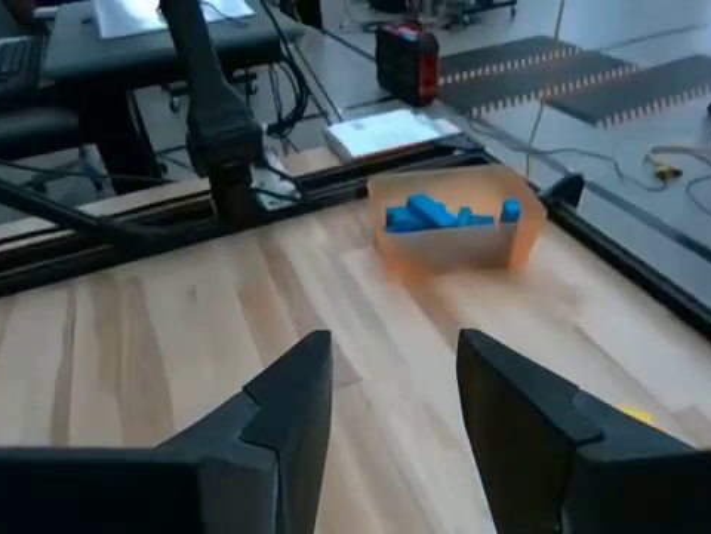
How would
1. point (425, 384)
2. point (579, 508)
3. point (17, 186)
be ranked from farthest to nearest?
point (17, 186), point (425, 384), point (579, 508)

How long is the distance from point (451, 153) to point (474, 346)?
71.0 centimetres

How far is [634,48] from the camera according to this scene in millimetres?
3790

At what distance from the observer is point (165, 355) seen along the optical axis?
0.483 meters

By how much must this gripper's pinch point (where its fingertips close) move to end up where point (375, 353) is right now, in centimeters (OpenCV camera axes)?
(1.1, 6.6, 36.4)

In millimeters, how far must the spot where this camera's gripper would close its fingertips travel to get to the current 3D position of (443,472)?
310

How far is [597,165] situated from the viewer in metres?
2.484

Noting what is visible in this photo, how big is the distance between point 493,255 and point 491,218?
5.5cm

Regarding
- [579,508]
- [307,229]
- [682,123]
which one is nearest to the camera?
[579,508]

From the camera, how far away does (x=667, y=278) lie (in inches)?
20.38

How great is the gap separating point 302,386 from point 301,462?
0.011 m

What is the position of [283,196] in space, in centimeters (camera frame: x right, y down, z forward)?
(-9.9, -9.7, 66.6)

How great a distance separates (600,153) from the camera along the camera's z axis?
2.579 metres

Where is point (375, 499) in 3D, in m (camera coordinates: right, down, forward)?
(0.015, 0.176, 0.364)

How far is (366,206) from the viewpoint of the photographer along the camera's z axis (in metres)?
0.682

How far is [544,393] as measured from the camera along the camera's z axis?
0.074 metres

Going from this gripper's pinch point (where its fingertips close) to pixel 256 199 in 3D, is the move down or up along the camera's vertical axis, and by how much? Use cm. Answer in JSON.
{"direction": "up", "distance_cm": 10.8}

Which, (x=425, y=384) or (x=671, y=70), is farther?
(x=671, y=70)

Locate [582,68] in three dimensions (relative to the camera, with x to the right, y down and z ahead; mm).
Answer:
(1664, -1448, 3545)

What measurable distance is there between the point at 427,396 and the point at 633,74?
3.809 metres

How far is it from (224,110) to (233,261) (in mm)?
180

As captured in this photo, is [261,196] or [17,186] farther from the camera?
[261,196]

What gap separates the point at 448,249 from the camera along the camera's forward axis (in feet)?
1.792

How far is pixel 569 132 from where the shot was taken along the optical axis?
9.108ft

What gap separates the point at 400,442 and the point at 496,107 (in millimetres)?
3045

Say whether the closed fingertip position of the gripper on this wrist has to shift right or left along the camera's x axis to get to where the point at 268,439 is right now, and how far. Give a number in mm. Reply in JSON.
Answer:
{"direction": "left", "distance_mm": 20}

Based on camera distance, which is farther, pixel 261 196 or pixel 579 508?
pixel 261 196
